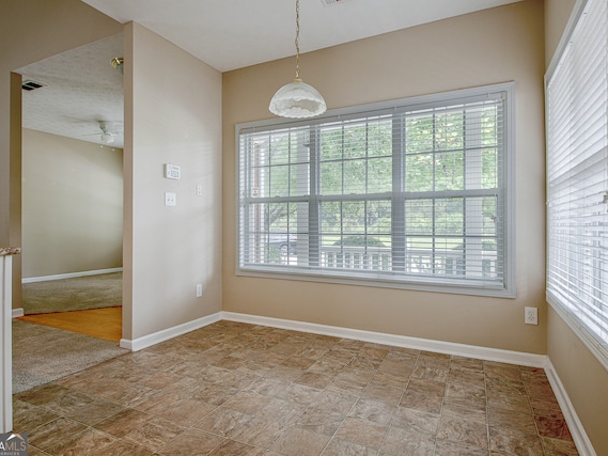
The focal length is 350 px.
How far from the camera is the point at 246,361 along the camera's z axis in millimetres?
2651

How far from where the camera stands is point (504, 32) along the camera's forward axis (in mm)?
2612

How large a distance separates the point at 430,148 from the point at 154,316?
2.74 meters

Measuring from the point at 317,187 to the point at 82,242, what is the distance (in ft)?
19.2

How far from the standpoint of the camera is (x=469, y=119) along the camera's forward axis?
8.96ft

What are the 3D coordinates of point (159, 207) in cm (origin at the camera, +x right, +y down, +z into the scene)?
(-128, -18, 308)

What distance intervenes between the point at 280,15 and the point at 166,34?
42.0 inches

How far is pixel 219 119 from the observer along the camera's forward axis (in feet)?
12.5

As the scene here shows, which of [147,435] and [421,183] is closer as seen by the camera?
[147,435]

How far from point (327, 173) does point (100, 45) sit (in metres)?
2.39

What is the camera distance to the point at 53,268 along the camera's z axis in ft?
21.1

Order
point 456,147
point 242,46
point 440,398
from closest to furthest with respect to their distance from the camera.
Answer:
point 440,398 → point 456,147 → point 242,46

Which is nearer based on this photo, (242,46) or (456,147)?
(456,147)

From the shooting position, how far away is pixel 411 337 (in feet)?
9.65

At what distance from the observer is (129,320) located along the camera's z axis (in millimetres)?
2836

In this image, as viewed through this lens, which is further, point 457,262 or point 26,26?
point 26,26

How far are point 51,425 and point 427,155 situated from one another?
3010 millimetres

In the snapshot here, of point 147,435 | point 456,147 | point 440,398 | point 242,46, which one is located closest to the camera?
point 147,435

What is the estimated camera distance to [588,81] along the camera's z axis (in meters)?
1.60

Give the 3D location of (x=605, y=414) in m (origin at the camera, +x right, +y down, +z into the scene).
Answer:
(1.19, 0.74, 1.38)

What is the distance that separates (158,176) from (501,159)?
280 centimetres

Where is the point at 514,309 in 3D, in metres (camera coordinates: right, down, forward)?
(1.57, 0.60, 2.60)

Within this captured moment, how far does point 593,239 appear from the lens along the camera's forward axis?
157 centimetres
